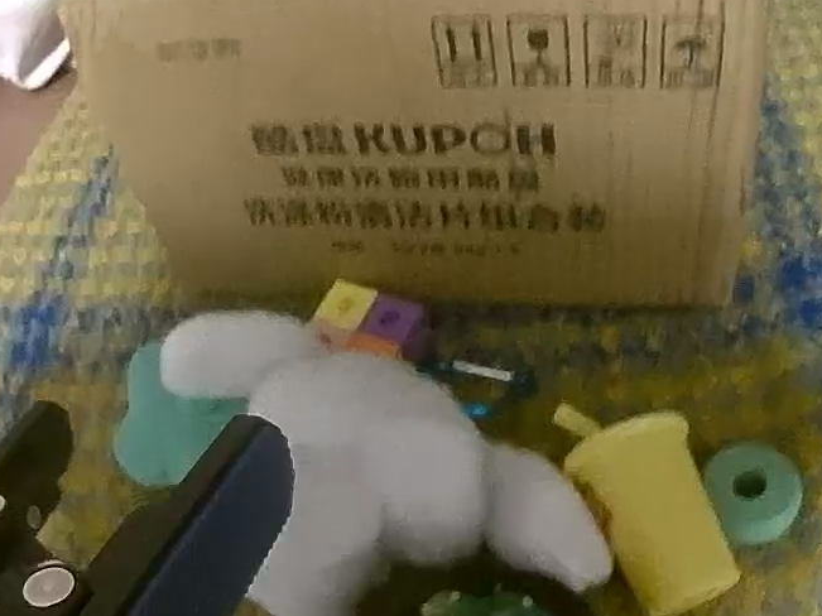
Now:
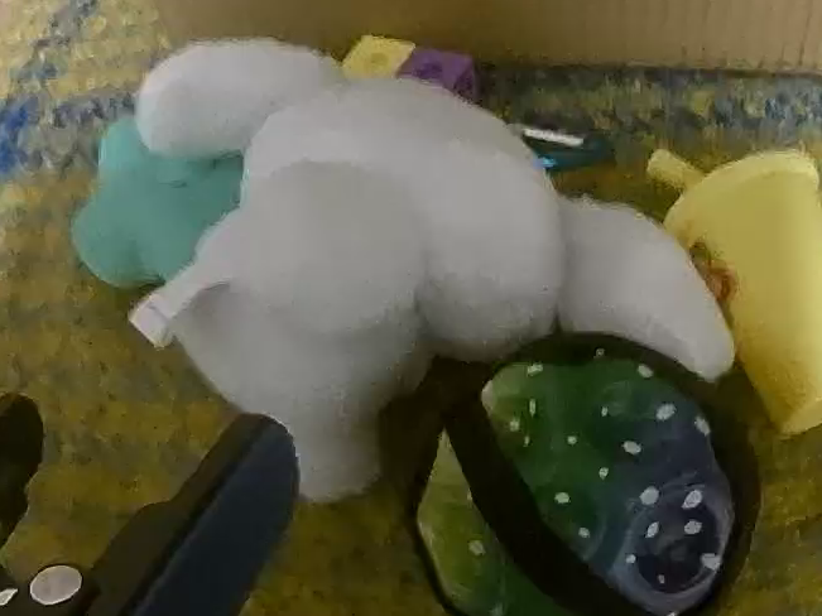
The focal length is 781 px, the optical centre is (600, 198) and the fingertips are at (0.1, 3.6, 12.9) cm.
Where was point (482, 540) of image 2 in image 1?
out of view
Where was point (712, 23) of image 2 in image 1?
[617, 275]
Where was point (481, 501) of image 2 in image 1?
out of view
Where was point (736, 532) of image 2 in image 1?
out of view
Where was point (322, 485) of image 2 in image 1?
out of view
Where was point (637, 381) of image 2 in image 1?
[520, 609]
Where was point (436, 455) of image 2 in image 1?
out of view
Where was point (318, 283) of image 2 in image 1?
[305, 534]
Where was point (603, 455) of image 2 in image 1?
out of view
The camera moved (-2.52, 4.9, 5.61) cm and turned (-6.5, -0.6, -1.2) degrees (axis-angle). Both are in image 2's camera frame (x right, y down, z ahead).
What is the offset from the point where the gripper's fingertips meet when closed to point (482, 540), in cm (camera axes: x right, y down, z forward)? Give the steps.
In image 1: out of view, so can't triangulate
Depth ~ 11.2 cm
Right of the camera ~ -1.8 cm
Down from the camera ~ 5.3 cm
Offset = (right, down, depth) - fingertips = (-1.8, 5.3, 11.2) - (0.1, 3.6, 12.9) = (-1.9, 1.7, -1.7) cm
If I closed now, would that point be between the fingertips? maybe
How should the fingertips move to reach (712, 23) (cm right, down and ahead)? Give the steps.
In image 1: (617, 275)
Lens distortion: small
With the camera's turn undone = (617, 275) rotated by (6.5, 0.6, 1.2) degrees = (624, 187)
Parallax in y = 187 - 23 = 164 px
Pixels from centre = 187 - 198 = -11 px
Depth = (focal length * move down - pixels from centre * move ahead) / parallax = (781 * 4.9 - (-11) * 5.61) / 164 = (3826.9 - (-61.71)) / 164 = 3888.61 / 164 = 23.7 cm
Right of the camera = (x - centre x) * depth / focal length = (712 - 600) * 23.7 / 781 = 3.4 cm
Down from the camera = (y - centre y) * depth / focal length = (23 - 198) * 23.7 / 781 = -5.3 cm
Offset = (right, down, depth) - fingertips = (3.4, -5.3, 23.7) - (0.1, 3.6, 12.9) = (3.3, -8.9, 10.8) cm
If I closed now, would that point be between the fingertips? no
